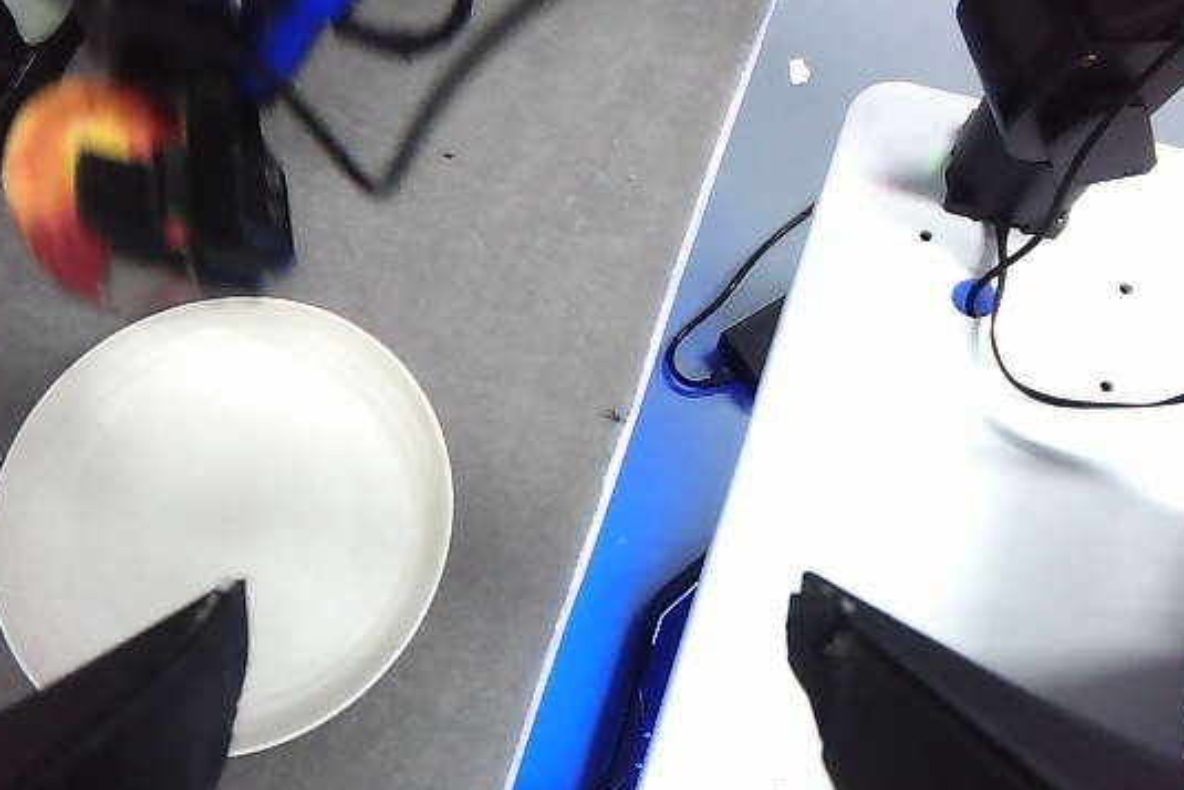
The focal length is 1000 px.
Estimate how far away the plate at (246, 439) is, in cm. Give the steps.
Real size ≈ 19.7 cm
Edges: (16, 439), (435, 588)
Size in pixels = √((435 − 16)² + (588 − 439)²) = 445 px
Depth = focal length × real size ÷ size in pixels = 1000 × 19.7 ÷ 445 = 44.3 cm
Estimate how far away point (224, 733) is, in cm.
12.0
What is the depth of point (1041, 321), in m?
0.460
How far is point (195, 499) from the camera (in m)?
0.453
